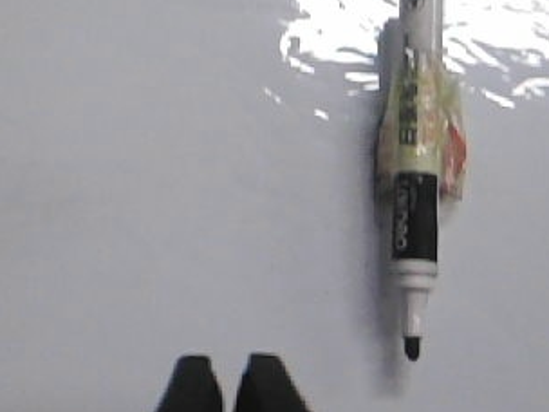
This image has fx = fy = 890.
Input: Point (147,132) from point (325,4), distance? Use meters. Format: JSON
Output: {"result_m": 0.083}
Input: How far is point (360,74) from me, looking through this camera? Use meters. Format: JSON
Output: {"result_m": 0.322}
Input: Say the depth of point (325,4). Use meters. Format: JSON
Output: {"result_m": 0.329}
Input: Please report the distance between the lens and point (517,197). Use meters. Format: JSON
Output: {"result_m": 0.313}
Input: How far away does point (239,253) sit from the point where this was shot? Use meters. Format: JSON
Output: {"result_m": 0.299}
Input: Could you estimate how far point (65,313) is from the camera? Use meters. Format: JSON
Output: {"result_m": 0.288}
